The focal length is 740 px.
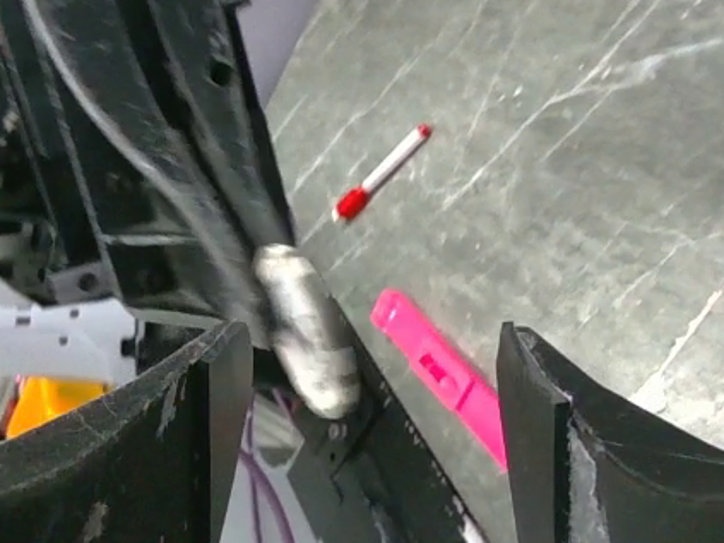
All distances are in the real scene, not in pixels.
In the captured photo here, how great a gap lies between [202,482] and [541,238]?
0.34m

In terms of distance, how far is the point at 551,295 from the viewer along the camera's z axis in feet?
1.37

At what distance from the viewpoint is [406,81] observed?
56.7 centimetres

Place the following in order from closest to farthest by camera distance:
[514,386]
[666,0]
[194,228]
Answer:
[514,386] < [194,228] < [666,0]

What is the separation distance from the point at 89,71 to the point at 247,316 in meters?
0.08

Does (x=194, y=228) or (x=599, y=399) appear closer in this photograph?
(x=599, y=399)

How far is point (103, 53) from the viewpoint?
0.662 feet

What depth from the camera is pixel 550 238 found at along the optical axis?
0.43 m

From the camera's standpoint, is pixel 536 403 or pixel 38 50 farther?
pixel 38 50

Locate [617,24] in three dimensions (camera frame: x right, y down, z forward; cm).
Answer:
(14.7, -14.2, 41.4)

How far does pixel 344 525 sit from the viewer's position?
0.52 m

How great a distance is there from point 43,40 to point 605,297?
294mm

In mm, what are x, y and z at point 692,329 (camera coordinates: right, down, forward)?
(157, 28, 345)

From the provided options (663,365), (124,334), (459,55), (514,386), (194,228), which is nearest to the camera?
(514,386)

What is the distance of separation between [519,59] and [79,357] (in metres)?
0.34

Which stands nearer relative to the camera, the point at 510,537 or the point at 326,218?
the point at 510,537

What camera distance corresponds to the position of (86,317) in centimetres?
46.3

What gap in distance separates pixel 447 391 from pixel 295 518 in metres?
0.20

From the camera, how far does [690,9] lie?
14.81 inches

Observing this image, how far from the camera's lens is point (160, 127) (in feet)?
0.64

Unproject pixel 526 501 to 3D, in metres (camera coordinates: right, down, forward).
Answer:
(0.026, 0.036, 0.117)

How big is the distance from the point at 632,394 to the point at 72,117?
0.28m

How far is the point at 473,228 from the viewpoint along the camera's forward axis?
478 mm
